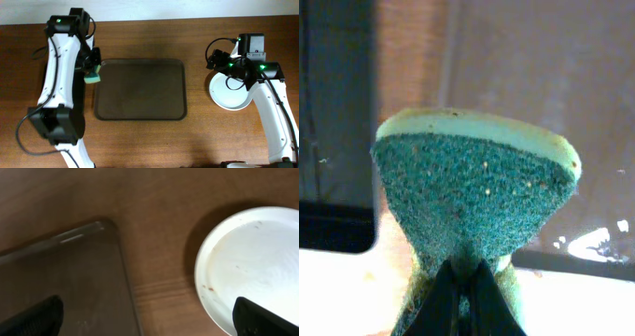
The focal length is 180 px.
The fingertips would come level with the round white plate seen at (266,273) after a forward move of 0.141 m.
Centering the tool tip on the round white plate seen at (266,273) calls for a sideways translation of 0.168 m right.
